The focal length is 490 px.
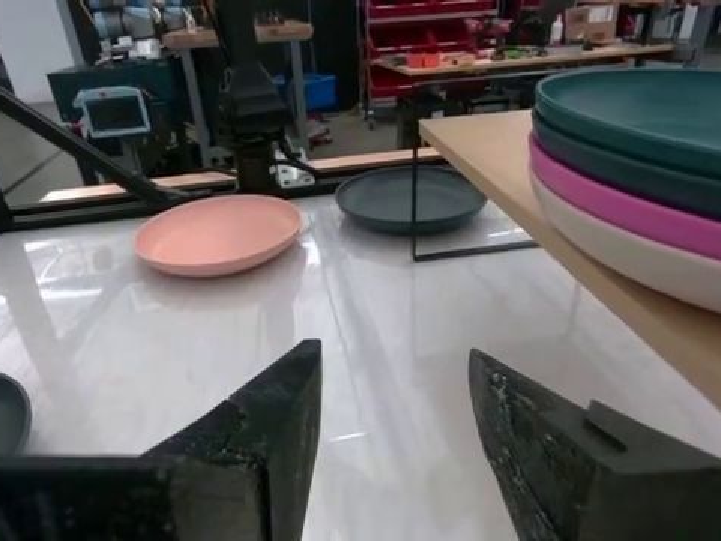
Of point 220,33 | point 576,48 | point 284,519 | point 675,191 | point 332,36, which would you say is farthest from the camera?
point 332,36

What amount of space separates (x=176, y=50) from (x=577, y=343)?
8.505 feet

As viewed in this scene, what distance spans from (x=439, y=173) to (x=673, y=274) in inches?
21.62

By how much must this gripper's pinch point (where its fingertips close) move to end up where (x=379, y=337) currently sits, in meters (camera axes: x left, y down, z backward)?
(-0.009, 0.038, -0.302)

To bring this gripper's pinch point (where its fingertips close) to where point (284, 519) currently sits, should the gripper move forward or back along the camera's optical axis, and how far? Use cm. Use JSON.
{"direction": "back", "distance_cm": 3.8}

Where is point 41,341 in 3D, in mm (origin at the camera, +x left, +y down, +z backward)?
(290, 65, -422)

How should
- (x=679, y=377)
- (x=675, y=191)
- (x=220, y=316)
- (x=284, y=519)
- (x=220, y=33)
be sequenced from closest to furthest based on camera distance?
(x=284, y=519)
(x=675, y=191)
(x=679, y=377)
(x=220, y=316)
(x=220, y=33)

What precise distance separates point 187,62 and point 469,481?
2.62 m

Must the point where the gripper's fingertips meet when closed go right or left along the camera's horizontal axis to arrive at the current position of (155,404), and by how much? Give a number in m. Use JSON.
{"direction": "left", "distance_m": 0.160}

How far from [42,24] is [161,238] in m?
4.77

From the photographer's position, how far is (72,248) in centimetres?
58.2

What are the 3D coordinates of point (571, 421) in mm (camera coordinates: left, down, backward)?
(-29, 21, -68)

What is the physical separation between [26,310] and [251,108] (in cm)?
35.4

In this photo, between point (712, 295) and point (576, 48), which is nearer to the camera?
point (712, 295)

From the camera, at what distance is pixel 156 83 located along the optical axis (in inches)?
93.17

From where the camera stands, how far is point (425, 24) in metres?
3.55

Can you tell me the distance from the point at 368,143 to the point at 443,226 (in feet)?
9.82

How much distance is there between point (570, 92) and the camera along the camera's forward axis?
27.3cm

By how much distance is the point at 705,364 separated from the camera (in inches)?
5.94

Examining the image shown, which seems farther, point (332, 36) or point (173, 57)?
point (332, 36)

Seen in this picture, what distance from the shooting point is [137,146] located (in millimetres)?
2519

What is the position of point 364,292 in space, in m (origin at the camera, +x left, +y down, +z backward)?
(-0.003, 0.021, -0.474)

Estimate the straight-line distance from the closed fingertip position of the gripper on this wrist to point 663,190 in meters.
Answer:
0.10

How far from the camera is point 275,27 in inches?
96.29

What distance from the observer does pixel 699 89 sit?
27.6 cm

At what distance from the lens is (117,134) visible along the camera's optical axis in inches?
93.94

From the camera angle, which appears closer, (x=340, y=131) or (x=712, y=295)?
(x=712, y=295)
